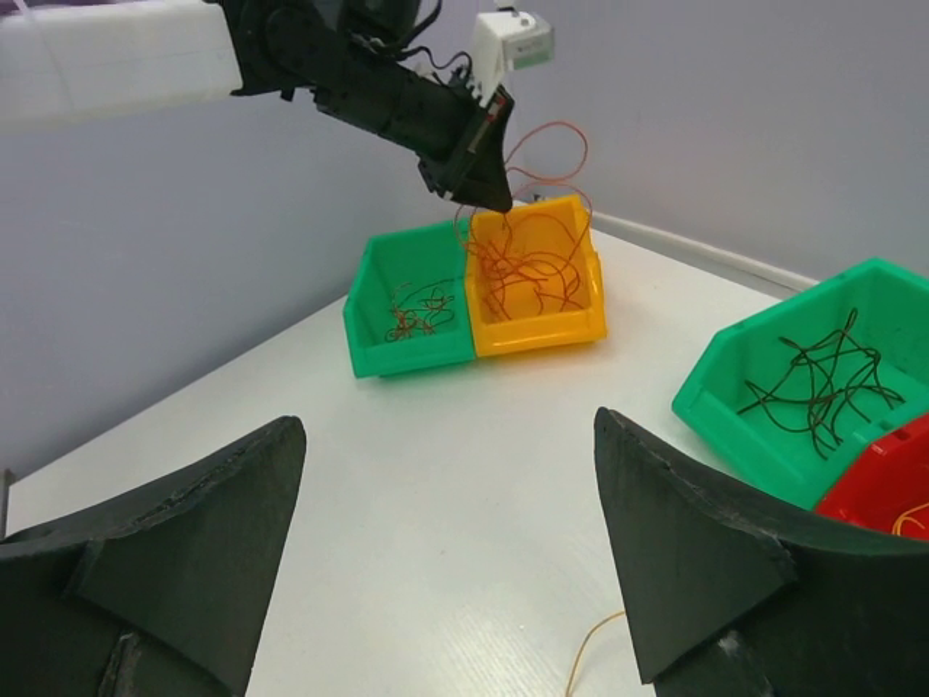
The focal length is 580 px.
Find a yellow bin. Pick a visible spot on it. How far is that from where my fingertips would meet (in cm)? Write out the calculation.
Where the fingertips would meet: pixel (447, 426), depth: about 14.9 cm
Yellow bin: pixel (533, 279), depth: about 64.1 cm
Forward = object depth - fingertip depth = 64.1 - 14.9 = 49.2 cm
Right of the fingertips: about 7.9 cm
Down from the fingertips: about -10.0 cm
Straight-line distance = sqrt(forward^2 + right^2 + down^2) = sqrt(49.2^2 + 7.9^2 + (-10.0)^2) = 50.8 cm
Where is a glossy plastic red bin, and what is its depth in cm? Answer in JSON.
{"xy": [886, 482], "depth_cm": 31.2}
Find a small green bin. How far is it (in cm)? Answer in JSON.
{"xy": [778, 461], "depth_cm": 35.0}
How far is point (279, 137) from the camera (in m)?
0.63
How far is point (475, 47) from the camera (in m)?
0.44
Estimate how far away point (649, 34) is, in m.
0.55
